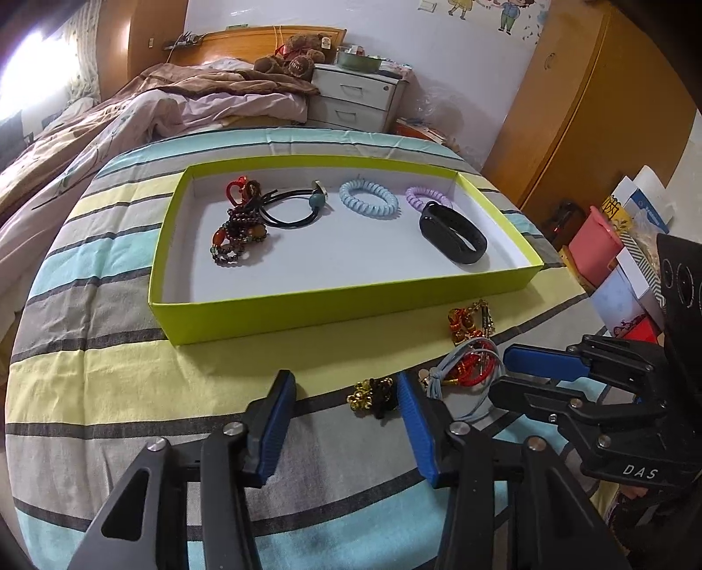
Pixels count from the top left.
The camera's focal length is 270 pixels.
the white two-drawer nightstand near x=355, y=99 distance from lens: 0.953 meters
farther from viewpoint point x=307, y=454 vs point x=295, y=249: point x=295, y=249
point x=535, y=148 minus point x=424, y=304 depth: 0.534 meters
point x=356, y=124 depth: 1.060 meters
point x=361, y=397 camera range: 0.122 meters
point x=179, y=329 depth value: 0.110 meters
